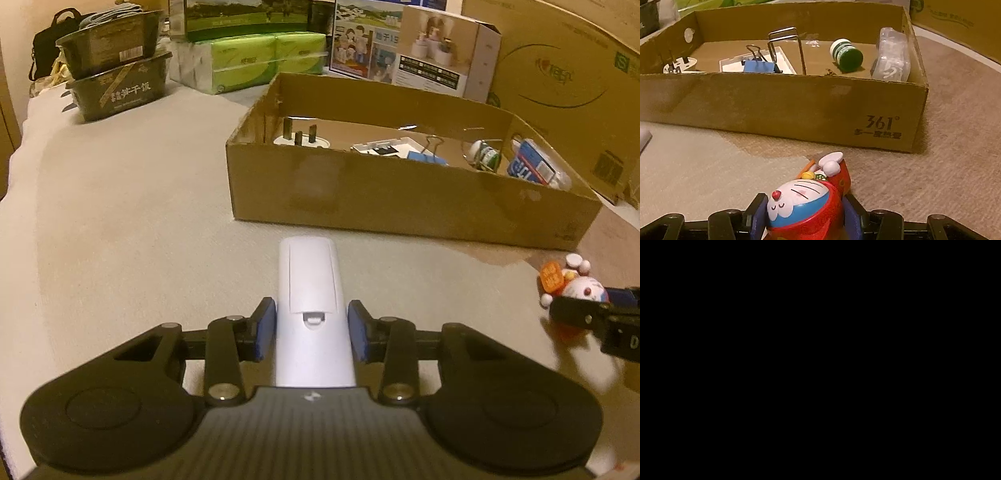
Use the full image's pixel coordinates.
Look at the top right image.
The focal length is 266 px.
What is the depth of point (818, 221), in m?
0.117
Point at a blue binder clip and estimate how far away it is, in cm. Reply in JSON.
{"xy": [760, 65], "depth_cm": 29.3}
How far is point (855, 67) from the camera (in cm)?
30.3
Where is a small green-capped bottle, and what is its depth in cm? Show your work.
Pixel: (846, 56)
Endpoints: (835, 66), (855, 46)
Apparent span = √((855 - 835)² + (66 - 46)²) = 28 px
Real span ≈ 3.2 cm
Depth = focal length × real span / apparent span = 266 × 3.2 / 28 = 30.4 cm
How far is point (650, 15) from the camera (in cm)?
53.3
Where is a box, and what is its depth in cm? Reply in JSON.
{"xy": [770, 103], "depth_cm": 20.7}
